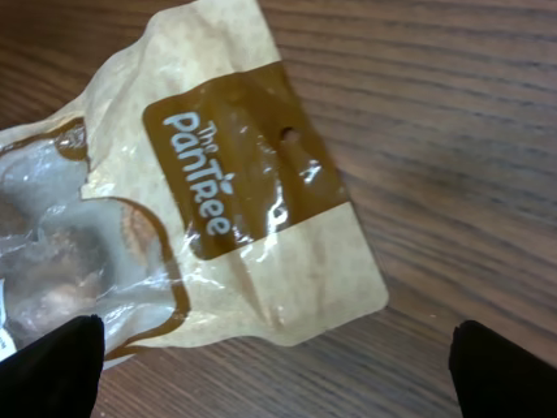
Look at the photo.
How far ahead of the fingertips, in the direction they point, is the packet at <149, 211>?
In the pointing direction, the distance still to close between the jaws and the packet at <149, 211> is 8.8 centimeters.

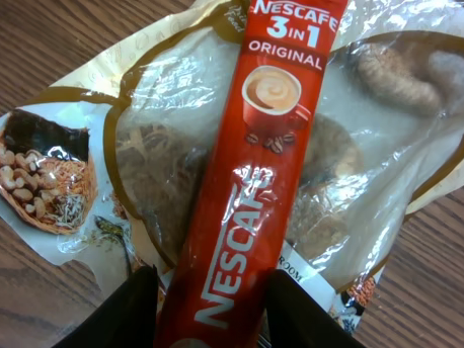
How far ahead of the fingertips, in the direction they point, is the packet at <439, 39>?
In the pointing direction, the distance still to close between the jaws and the packet at <439, 39> is 5.1 centimeters.

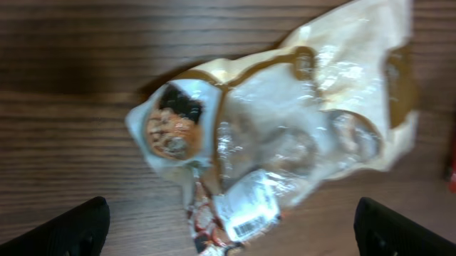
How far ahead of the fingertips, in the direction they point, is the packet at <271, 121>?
In the pointing direction, the distance still to close between the jaws and the packet at <271, 121> is 6.7 centimeters.

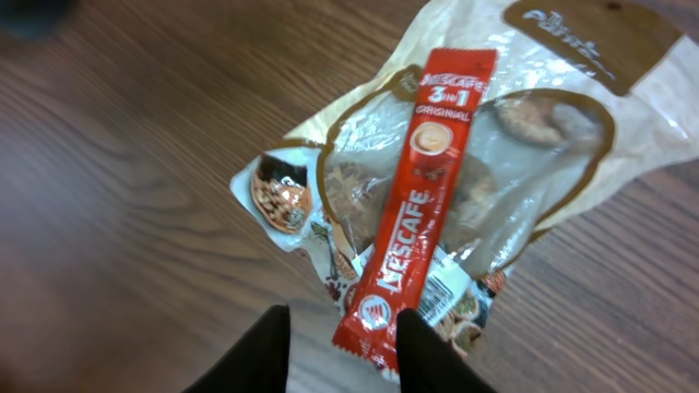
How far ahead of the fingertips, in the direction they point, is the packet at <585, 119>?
In the pointing direction, the distance still to close between the jaws and the packet at <585, 119> is 9.3 centimeters.

